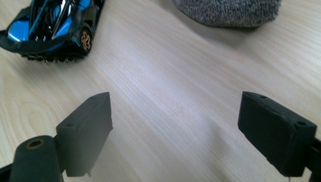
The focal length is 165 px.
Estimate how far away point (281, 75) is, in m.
0.143
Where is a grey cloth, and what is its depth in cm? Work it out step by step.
Position in the image: (231, 11)
Edges: (185, 13), (277, 13)
Size in pixels = 277 − 185 = 92 px
True size ≈ 8.5 cm
Depth = focal length × true size / size in pixels = 165 × 8.5 / 92 = 15.2 cm
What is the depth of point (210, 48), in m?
0.159
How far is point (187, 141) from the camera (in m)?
0.122
